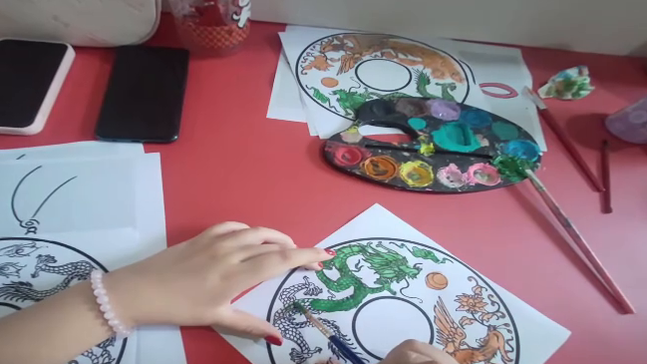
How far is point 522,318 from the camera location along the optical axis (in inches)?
10.17

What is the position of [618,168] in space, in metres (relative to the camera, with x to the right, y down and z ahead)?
(0.295, -0.010, 0.402)

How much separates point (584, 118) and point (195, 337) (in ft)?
1.665

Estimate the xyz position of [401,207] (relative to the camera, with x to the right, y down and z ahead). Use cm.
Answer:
(6.9, 3.3, 30.5)

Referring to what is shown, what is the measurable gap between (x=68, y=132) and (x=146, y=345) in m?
0.264

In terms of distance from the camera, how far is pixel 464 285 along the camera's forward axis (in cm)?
26.8

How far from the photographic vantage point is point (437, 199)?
1.050ft

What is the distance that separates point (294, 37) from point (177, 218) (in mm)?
325

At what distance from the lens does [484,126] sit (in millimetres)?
390

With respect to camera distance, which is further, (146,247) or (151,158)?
(151,158)

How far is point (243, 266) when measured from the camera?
18.5cm

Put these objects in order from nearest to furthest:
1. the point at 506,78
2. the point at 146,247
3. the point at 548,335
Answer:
the point at 146,247 → the point at 548,335 → the point at 506,78

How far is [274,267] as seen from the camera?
0.187 m

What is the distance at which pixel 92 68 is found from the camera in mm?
331

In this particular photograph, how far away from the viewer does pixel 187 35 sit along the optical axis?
1.195 feet

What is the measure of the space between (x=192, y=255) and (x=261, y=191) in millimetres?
109

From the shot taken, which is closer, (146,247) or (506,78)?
(146,247)

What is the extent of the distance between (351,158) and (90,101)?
26.7 centimetres

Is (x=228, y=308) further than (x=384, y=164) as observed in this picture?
No

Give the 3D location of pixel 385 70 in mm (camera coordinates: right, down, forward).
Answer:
(62, -159, 422)

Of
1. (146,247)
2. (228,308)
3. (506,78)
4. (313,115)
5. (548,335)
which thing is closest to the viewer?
(228,308)

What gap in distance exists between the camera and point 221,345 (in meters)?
0.189

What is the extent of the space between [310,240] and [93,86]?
0.986ft
